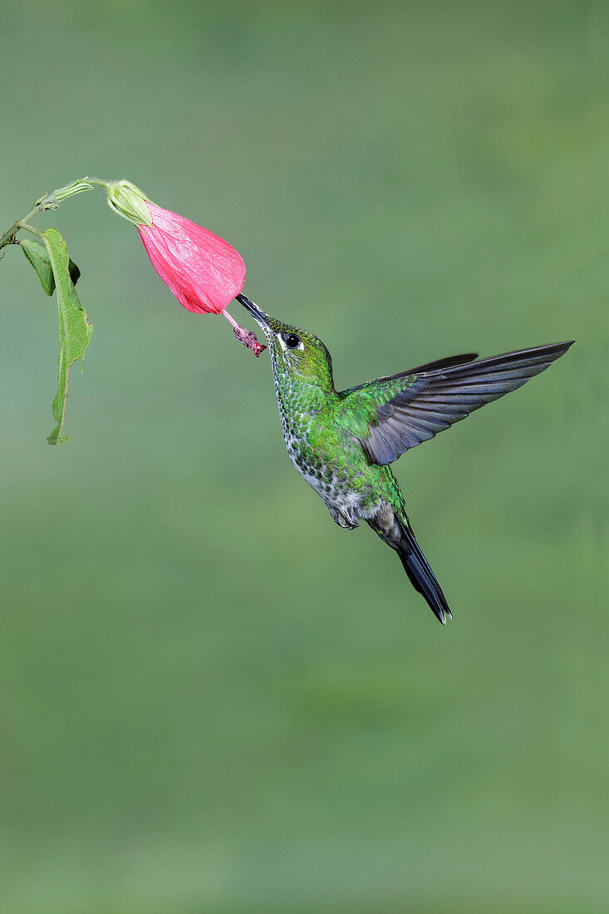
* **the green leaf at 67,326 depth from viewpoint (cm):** 38.3
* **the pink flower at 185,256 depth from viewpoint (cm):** 37.7
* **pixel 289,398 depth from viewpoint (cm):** 39.4
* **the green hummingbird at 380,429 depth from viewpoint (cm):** 42.8
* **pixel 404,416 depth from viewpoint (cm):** 42.5
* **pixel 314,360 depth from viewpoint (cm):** 39.8
